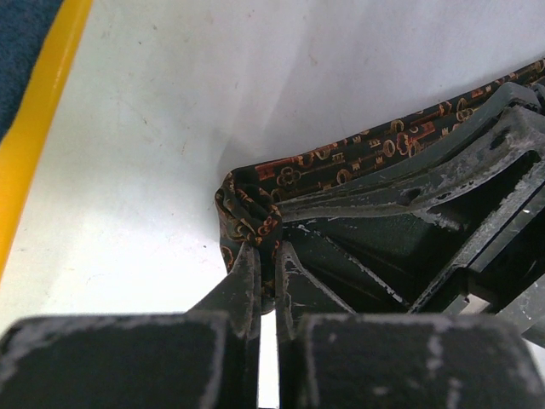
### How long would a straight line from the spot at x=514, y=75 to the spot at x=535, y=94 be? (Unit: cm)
Around 12.3 centimetres

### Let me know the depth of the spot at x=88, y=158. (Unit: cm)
Around 15.0 centimetres

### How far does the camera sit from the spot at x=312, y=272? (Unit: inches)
Around 6.3 inches

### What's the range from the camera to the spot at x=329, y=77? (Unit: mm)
Around 180 millimetres

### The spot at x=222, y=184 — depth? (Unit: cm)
Around 17.3 centimetres

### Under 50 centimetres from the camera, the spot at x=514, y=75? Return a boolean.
True

